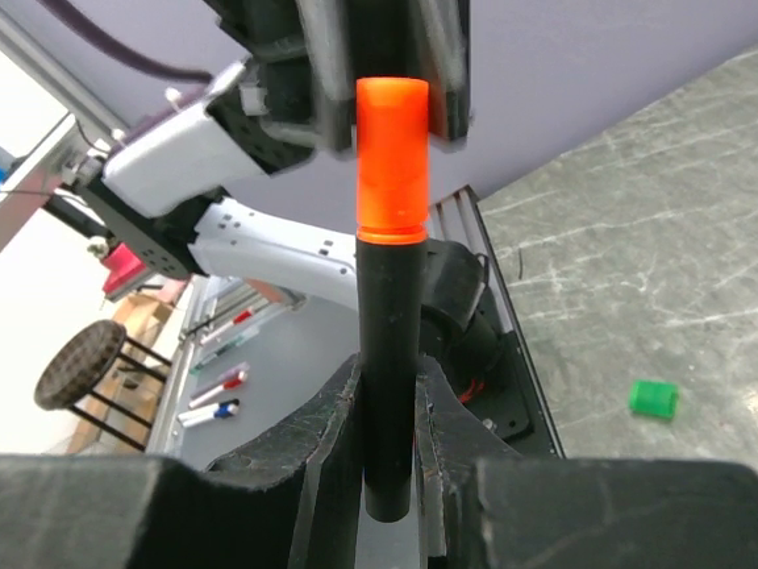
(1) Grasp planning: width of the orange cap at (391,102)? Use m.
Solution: 0.014 m
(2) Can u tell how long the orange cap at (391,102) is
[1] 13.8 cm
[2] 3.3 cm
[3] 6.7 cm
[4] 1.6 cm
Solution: [2]
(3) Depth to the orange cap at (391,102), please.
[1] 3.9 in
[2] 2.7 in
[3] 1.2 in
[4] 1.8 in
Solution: [1]
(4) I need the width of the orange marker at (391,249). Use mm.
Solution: 14 mm
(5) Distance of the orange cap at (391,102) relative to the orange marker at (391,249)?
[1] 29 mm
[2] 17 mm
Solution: [1]
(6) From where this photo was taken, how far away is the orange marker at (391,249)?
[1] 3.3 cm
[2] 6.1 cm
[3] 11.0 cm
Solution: [3]
